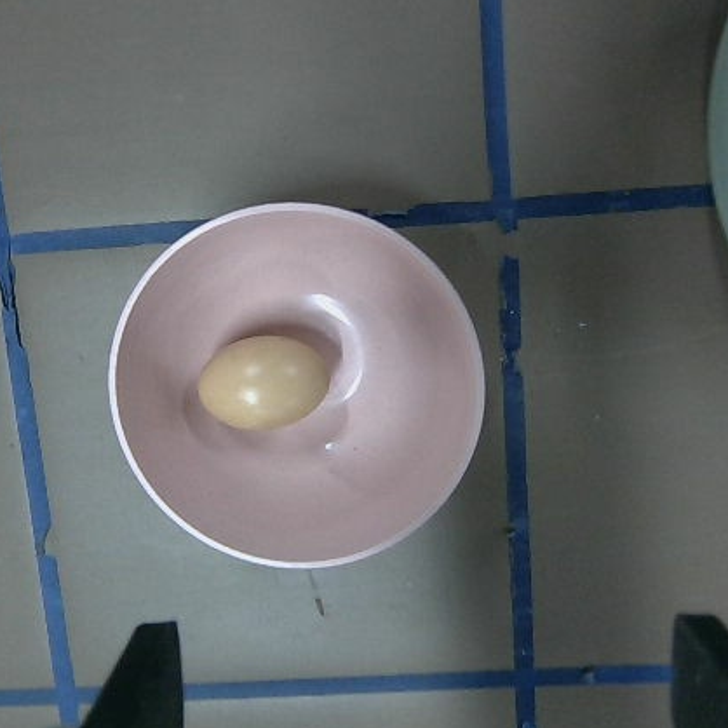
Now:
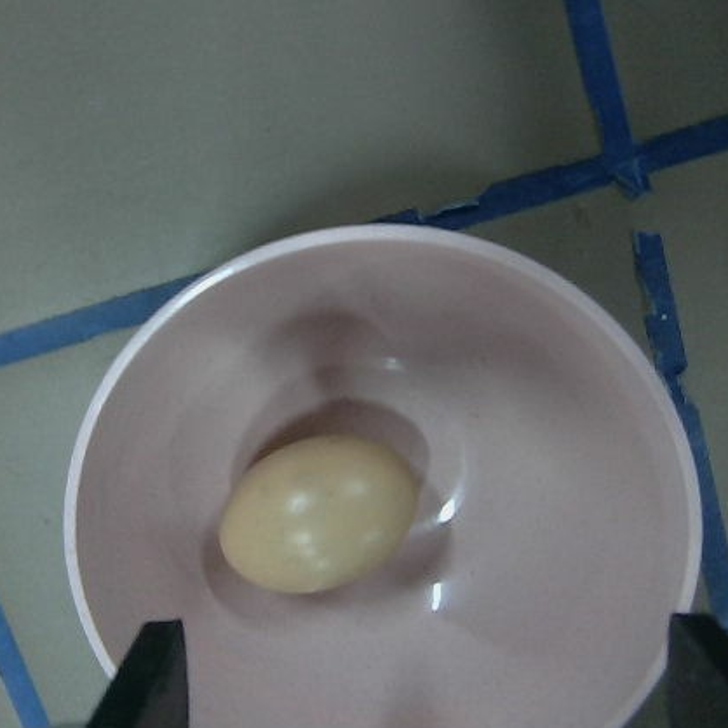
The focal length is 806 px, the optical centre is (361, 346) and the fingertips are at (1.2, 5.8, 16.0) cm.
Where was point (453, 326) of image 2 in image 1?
[373, 284]
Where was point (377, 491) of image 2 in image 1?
[303, 375]
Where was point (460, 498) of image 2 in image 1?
[353, 395]
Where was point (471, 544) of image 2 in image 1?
[353, 424]
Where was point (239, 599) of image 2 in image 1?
[201, 428]
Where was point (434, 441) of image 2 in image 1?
[347, 356]
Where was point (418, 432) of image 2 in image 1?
[338, 348]
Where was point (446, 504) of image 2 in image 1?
[344, 396]
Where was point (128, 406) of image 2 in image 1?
[160, 287]
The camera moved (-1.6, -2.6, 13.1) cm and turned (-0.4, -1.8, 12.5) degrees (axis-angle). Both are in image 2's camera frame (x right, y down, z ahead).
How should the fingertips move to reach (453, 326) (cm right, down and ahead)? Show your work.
In image 1: (373, 284)
Lens distortion: small
With the camera's turn undone = (373, 284) rotated by (0.4, 1.8, -12.5) degrees = (384, 274)
Parallax in x = 384 − 453 = -69 px
Pixels from centre = 384 − 361 = 23 px
Depth = (focal length × move right − pixels from centre × move ahead) / parallax = (806 × (-1.6) − 23 × 13.1) / (-69) = (-1289.6 − 301.3) / (-69) = -1590.9 / (-69) = 23.1 cm
Right of the camera = (x − centre x) × depth / focal length = (453 − 361) × 23.1 / 806 = 2.6 cm
Down from the camera = (y − centre y) × depth / focal length = (326 − 346) × 23.1 / 806 = -0.6 cm
Offset = (right, down, depth) − fingertips = (2.6, -0.6, 23.1) − (1.2, 5.8, 16.0) = (1.4, -6.4, 7.1) cm
Between the fingers? no
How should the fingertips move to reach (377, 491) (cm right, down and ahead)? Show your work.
In image 1: (303, 375)
Lens distortion: small
With the camera's turn undone = (303, 375) rotated by (0.4, 1.8, -12.5) degrees = (335, 378)
Parallax in y = 378 − 491 = -113 px
Pixels from centre = 378 − 346 = 32 px
Depth = (focal length × move down − pixels from centre × move ahead) / parallax = (806 × (-2.6) − 32 × 13.1) / (-113) = (-2095.6 − 419.2) / (-113) = -2514.8 / (-113) = 22.3 cm
Right of the camera = (x − centre x) × depth / focal length = (377 − 361) × 22.3 / 806 = 0.4 cm
Down from the camera = (y − centre y) × depth / focal length = (491 − 346) × 22.3 / 806 = 4.0 cm
Offset = (right, down, depth) − fingertips = (0.4, 4.0, 22.3) − (1.2, 5.8, 16.0) = (-0.8, -1.8, 6.3) cm
Between the fingers? no
